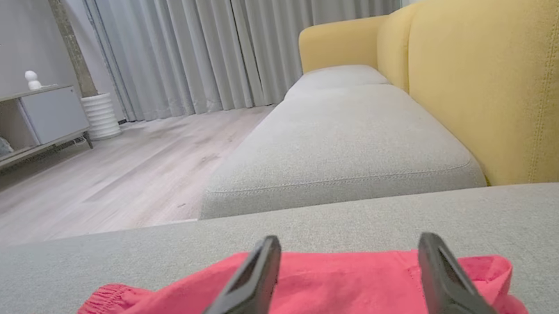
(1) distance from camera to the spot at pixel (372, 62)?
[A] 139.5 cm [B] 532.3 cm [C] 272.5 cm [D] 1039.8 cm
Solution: C
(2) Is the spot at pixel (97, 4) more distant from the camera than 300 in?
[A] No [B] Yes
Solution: A
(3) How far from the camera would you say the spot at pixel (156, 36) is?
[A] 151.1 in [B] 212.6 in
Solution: A
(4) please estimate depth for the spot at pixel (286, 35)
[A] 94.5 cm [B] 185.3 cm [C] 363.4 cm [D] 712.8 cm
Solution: C
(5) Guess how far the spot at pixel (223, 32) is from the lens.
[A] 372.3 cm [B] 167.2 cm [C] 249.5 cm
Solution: A
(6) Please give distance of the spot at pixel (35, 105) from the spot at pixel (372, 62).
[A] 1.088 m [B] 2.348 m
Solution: B
